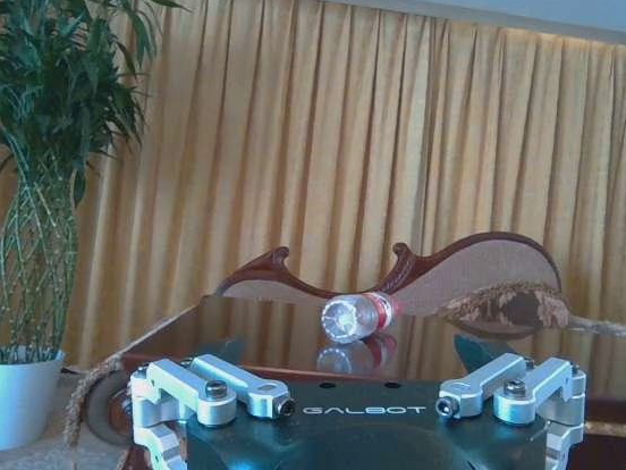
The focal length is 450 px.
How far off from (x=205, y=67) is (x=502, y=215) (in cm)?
196.8

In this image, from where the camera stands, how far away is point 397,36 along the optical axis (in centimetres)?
264.1

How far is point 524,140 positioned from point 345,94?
1144mm

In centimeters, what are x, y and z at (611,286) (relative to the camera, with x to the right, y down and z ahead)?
(187.9, 32.4, 272.6)

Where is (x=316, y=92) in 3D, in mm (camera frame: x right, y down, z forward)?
(24, -835, 2626)

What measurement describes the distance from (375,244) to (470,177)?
724 millimetres

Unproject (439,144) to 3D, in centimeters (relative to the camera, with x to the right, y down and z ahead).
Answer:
(75.9, -54.2, 266.1)

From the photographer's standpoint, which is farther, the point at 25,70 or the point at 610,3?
the point at 610,3

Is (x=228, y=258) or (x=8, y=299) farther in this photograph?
(x=228, y=258)

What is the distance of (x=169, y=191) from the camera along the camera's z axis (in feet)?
8.48

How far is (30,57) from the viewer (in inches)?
69.17

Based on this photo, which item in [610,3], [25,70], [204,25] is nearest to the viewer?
[25,70]

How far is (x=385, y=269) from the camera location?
2.59m

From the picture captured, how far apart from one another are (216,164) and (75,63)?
91.6cm

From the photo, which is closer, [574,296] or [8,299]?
[8,299]

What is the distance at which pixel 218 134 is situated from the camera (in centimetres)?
259.9

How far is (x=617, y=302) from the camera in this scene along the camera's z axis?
2.71 metres

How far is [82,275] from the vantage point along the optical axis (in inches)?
98.07

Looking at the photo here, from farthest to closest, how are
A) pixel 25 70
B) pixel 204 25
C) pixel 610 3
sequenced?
pixel 204 25
pixel 610 3
pixel 25 70

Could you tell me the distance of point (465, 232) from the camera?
260.7 centimetres

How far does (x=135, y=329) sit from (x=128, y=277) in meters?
0.30

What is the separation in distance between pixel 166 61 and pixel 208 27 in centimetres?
31.2

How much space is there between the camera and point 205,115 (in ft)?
8.51
